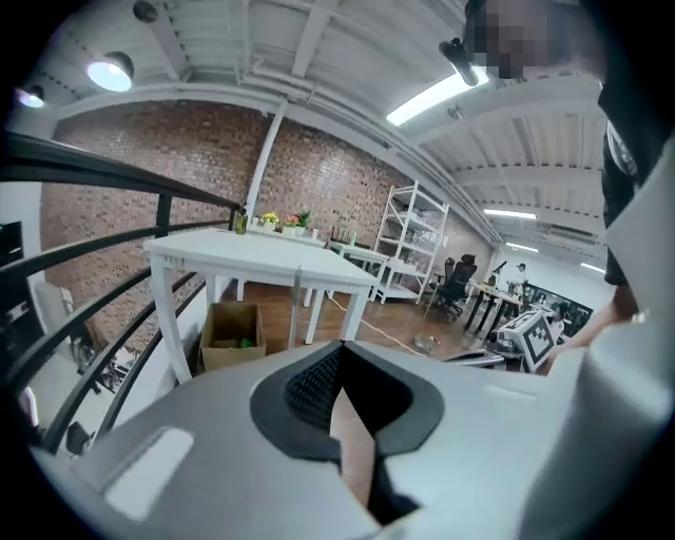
<question>How far away from the viewer does the spot at [225, 146] sit, in m? Leave out the unit.</question>
<answer>1.58</answer>
<question>How far away from the viewer does the spot at [295, 138] sit, in m? Leave out the unit.</question>
<answer>1.93</answer>
<question>How far away from the viewer does the spot at [263, 187] sit, in m? Leave out the unit.</question>
<answer>1.99</answer>
<question>How far away from the viewer does the spot at [242, 189] sit, in m? Leave out the unit.</question>
<answer>1.88</answer>
<question>How far away from the viewer does the spot at [325, 146] sit, in m? Leave out the unit.</question>
<answer>2.13</answer>
<question>How far away from the viewer does the spot at [274, 209] sit, in m? Leave out the unit.</question>
<answer>2.16</answer>
<question>Any idea how far the spot at [263, 187] is from the spot at [225, 146], in m? Leave out the unit.</question>
<answer>0.82</answer>
<question>Estimate the distance from the camera to the spot at [269, 201]. Use m. Leave out the unit.</question>
<answer>2.09</answer>
